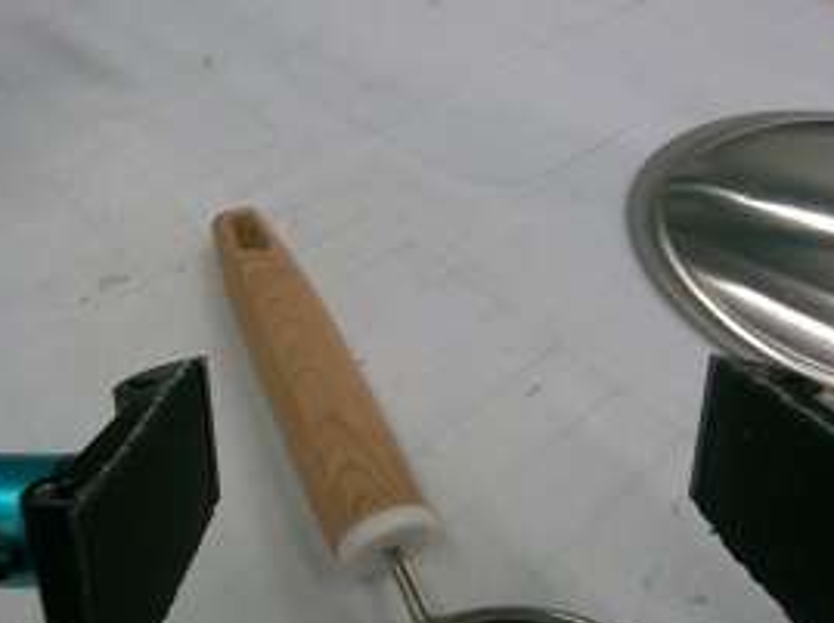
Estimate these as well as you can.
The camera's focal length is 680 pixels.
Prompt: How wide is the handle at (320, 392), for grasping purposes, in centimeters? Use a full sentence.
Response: A gripper closing on the handle at (320, 392) needs an opening of about 2.1 centimeters.

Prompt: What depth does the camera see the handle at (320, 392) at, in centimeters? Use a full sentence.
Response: Measured from the camera, the handle at (320, 392) is 14.5 centimeters away.

